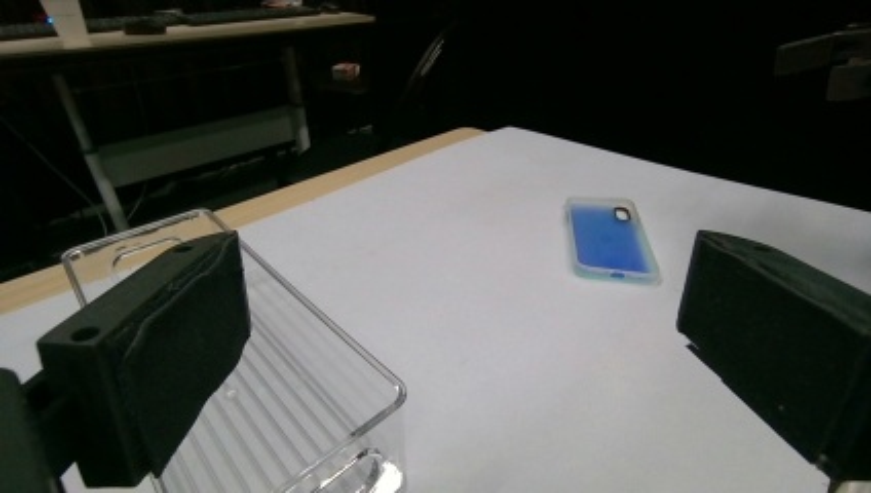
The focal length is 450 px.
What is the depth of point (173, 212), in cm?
186.4
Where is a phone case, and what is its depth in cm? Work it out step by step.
Pixel: (613, 251)
Endpoints: (570, 240), (646, 240)
Apparent size = 646 - 570 = 76 px
Actual size: about 7.8 cm
Depth = focal length * actual size / apparent size = 450 * 7.8 / 76 = 46.2 cm
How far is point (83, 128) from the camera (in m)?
1.35
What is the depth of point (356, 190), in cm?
55.6
